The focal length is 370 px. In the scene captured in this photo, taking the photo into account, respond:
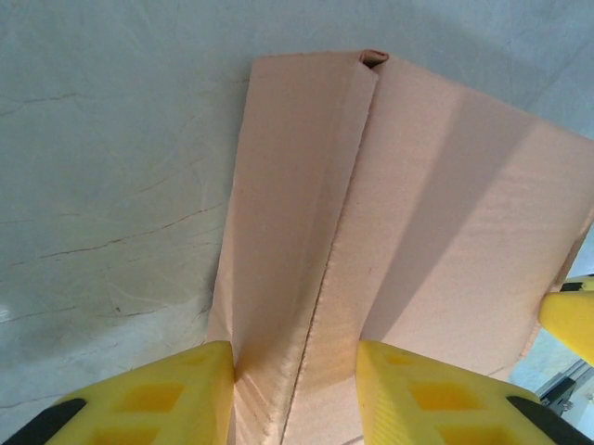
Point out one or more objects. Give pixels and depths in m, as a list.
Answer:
- desk (112, 139): 0.082 m
- box (445, 213): 0.097 m

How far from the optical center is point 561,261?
163 millimetres

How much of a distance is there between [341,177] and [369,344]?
0.041 m

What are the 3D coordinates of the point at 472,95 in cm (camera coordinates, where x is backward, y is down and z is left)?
(-8.6, -3.0, -4.3)

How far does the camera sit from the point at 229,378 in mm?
88

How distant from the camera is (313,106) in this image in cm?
7.3

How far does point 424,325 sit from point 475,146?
0.183ft

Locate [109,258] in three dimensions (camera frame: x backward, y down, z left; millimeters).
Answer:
(-91, 9, 46)

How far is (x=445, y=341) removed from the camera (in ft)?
0.414

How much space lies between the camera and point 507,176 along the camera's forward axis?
0.357ft

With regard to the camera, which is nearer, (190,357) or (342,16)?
(190,357)

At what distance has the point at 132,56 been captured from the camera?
78 millimetres

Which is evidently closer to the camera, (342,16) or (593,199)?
(342,16)

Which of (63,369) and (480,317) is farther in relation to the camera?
(480,317)

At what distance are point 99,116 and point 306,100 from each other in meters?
0.045

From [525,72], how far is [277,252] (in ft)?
0.515

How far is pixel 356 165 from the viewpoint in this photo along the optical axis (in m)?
0.071

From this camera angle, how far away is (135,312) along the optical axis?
10.0 centimetres
